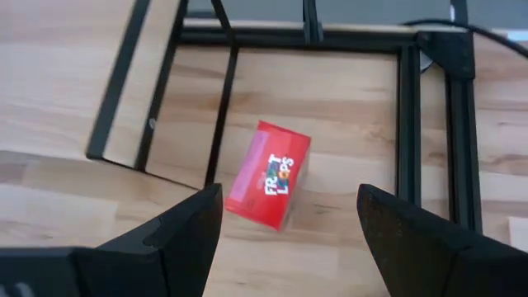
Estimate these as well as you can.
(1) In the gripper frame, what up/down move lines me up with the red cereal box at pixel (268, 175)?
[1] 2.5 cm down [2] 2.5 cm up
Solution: [1] 2.5 cm down
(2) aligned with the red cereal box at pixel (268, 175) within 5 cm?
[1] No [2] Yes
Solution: [2] Yes
